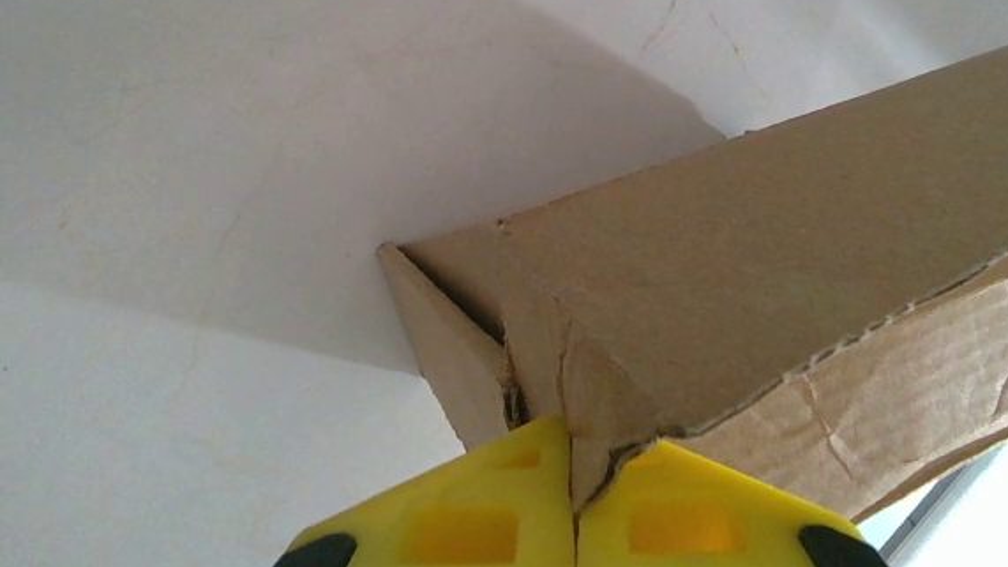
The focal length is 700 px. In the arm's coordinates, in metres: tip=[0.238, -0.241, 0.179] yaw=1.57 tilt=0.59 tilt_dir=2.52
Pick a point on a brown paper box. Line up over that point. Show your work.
Brown paper box: pixel (850, 294)
Spot straight below the gripper: (412, 314)
Offset right in the image ≈ 0.018 m
Offset up in the image ≈ 0.024 m
Image right, in the arm's axes = (cos(yaw), sin(yaw)) = (cos(1.57), sin(1.57)) = (0.001, 1.000)
Image up, in the arm's axes = (-sin(yaw), cos(yaw)) = (-1.000, 0.001)
Move = offset right × image right + offset up × image up = 0.018 × (0.001, 1.000) + 0.024 × (-1.000, 0.001) = (-0.024, 0.018) m
New position = tip + move = (0.238, -0.241) + (-0.024, 0.018) = (0.214, -0.223) m
Length of the move = √((-0.024)² + 0.018²) = 0.030 m
Lined up before moving (within 0.02 m)? 0.030 ≥ 0.02, so no
